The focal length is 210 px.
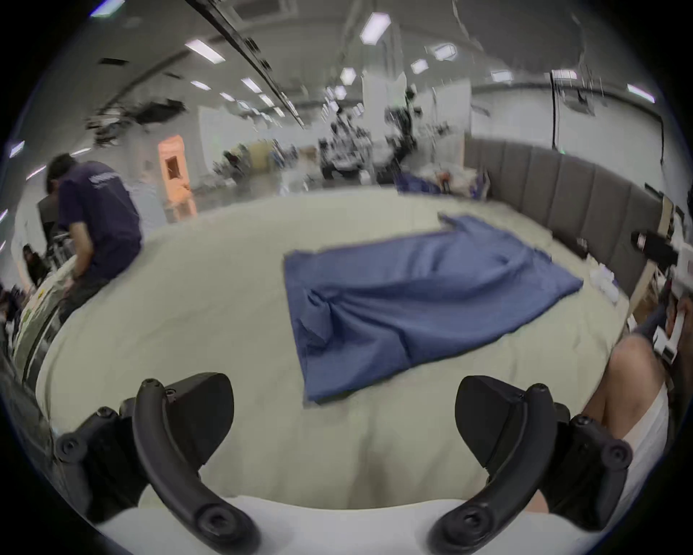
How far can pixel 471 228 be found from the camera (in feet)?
1.55

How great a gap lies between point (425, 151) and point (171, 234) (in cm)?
393.3

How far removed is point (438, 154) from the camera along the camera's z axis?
9.034ft

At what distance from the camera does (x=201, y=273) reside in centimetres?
38.9

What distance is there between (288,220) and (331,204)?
0.636ft

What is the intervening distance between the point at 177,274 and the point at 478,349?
0.62 metres

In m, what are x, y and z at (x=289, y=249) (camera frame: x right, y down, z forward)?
(-0.129, -0.066, 0.449)

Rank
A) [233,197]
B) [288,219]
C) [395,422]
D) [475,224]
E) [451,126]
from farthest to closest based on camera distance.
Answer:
[233,197]
[451,126]
[288,219]
[475,224]
[395,422]

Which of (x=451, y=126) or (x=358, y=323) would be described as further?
(x=451, y=126)

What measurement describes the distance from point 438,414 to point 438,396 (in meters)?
0.02

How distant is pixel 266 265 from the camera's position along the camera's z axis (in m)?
0.40

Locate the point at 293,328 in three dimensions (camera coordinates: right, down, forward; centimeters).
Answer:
(-7.0, 6.6, 26.0)

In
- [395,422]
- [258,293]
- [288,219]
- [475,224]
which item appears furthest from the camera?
[288,219]

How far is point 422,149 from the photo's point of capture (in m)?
3.18

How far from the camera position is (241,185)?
4.59 meters

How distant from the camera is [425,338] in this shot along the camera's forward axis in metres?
0.22

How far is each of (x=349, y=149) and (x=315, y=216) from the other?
3.96m

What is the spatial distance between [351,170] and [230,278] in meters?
3.94

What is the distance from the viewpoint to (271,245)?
0.47 meters

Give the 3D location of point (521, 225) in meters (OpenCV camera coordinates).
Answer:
(0.652, -0.197, 0.567)

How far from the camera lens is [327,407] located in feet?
0.58

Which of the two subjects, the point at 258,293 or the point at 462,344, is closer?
the point at 462,344

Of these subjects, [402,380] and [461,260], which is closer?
[402,380]
